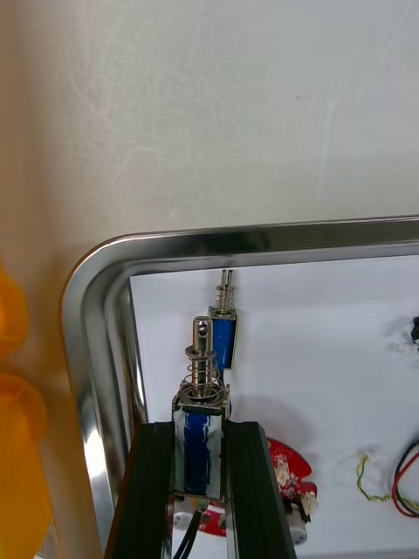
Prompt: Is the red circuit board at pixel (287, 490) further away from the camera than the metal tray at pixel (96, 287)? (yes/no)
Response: yes

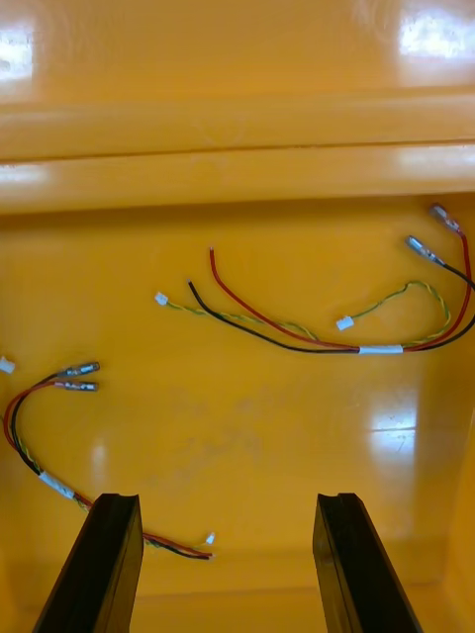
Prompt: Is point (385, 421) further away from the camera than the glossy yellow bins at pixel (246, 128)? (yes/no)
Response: yes

